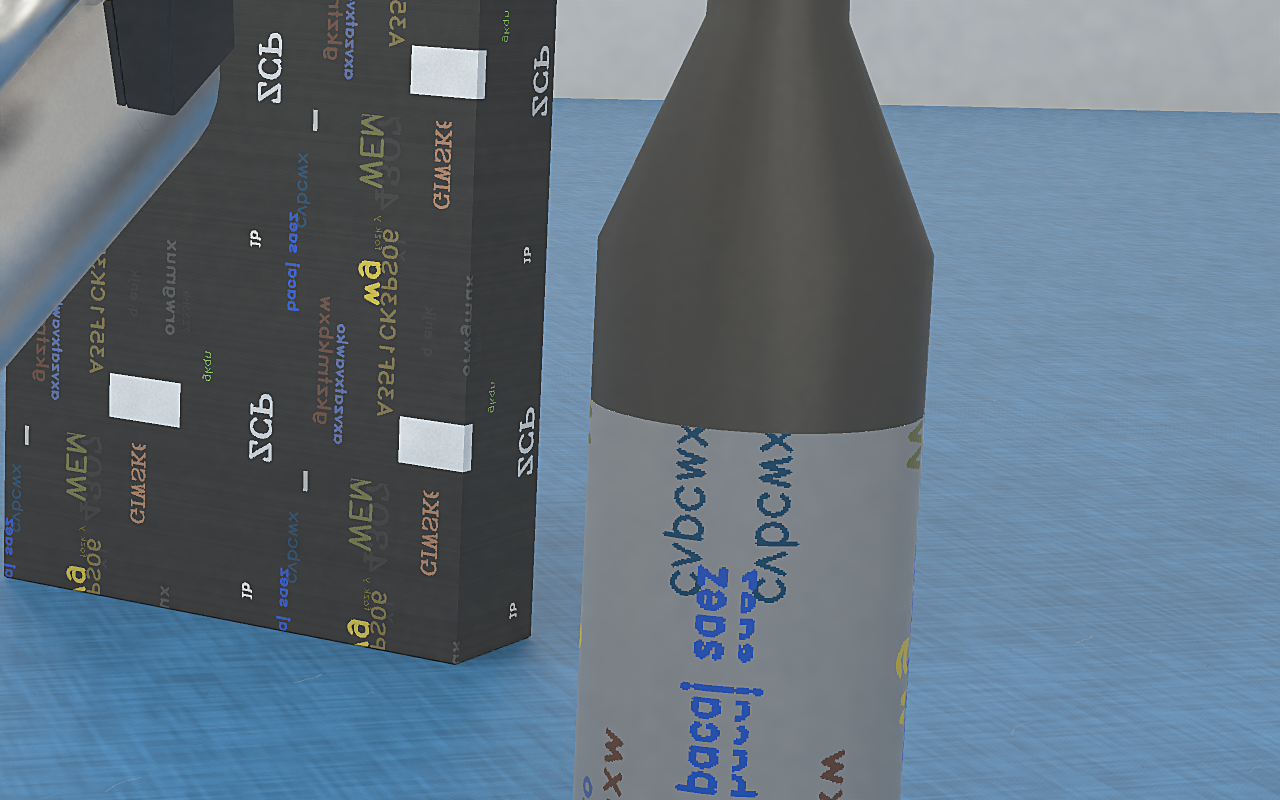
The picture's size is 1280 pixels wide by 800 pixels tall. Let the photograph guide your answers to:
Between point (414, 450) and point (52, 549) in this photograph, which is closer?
point (414, 450)

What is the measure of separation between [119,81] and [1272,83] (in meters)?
3.946

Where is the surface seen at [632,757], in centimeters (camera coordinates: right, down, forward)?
(-0.2, 7.9, 65.3)

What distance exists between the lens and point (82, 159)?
0.495m

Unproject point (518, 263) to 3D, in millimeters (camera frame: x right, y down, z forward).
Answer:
(-42, -47, 1012)

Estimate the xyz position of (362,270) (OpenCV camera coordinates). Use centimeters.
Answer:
(-9.5, -4.4, 100.7)

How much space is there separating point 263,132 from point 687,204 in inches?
16.30

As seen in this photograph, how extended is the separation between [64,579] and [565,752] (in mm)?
263

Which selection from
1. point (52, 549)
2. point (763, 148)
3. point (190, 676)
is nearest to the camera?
point (763, 148)

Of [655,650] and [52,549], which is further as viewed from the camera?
[52,549]

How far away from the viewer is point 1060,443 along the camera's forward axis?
1.492 meters

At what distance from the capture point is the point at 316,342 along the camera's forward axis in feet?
3.347

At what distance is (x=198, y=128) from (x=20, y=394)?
1.873 ft

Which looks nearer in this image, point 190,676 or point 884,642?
point 884,642

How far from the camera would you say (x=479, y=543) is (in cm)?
101.2

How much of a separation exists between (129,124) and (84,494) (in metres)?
0.589

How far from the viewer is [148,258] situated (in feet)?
3.450

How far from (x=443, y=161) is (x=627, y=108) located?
2.781m

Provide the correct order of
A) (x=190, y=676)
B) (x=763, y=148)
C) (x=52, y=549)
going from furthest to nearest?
(x=52, y=549) → (x=190, y=676) → (x=763, y=148)

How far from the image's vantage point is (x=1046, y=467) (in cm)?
142.5

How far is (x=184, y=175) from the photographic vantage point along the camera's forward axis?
1.039 meters

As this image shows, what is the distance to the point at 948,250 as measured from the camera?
2.329 metres

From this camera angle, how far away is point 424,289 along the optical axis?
39.19 inches
